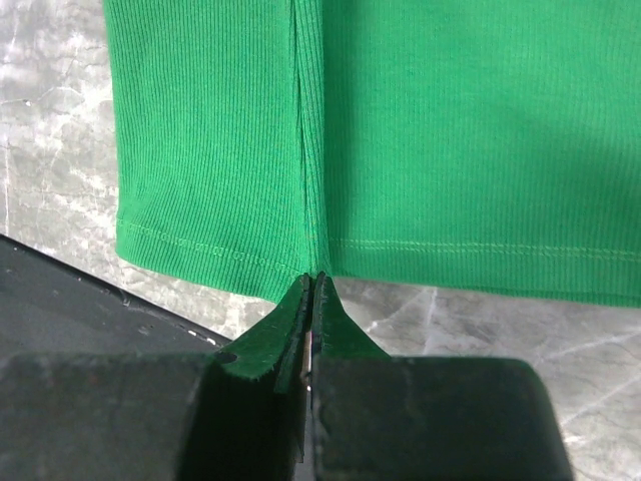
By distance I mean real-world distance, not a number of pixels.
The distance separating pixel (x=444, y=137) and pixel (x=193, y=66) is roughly 9.9 cm.
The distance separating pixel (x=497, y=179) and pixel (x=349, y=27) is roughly 7.2 cm.
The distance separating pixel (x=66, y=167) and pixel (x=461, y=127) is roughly 18.7 cm.
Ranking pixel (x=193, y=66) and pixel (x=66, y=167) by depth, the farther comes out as pixel (x=66, y=167).
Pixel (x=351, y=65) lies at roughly 13.6 cm from the camera.
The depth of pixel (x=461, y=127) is 13.0 cm.
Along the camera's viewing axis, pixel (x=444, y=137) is 13.3 cm out.
